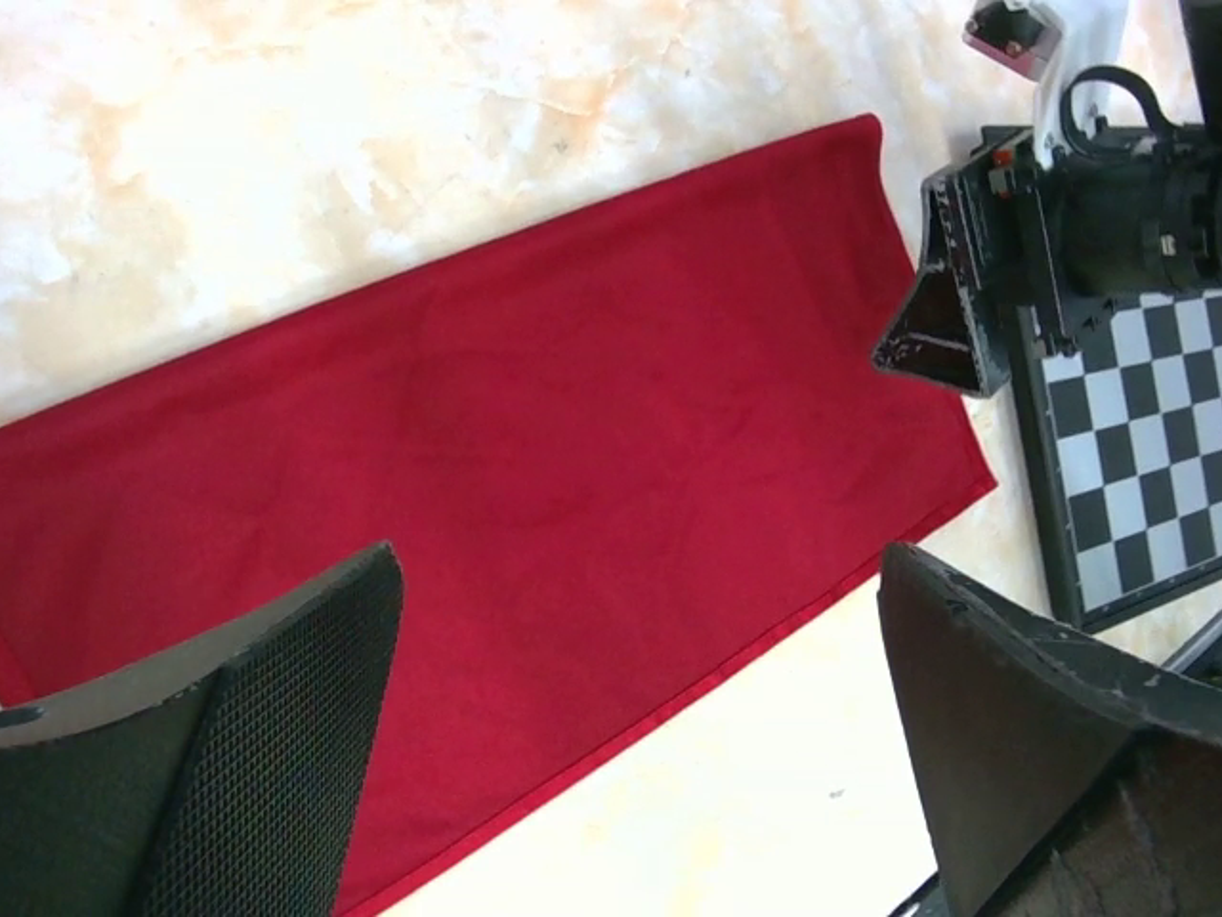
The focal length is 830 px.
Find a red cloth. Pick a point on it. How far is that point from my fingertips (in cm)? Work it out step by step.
Where the fingertips would meet: pixel (640, 566), depth ≈ 14.9 cm
Red cloth: pixel (589, 409), depth ≈ 38.7 cm
Ahead = object depth − fingertip depth = 38.7 − 14.9 = 23.8 cm
Right of the fingertips ≈ -2.4 cm
Down from the fingertips ≈ -4.2 cm
Distance = √(ahead² + right² + down²) = √(23.8² + (-2.4)² + (-4.2)²) = 24.3 cm
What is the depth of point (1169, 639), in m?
0.572
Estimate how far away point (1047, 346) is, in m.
0.366
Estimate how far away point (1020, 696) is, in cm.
9.3
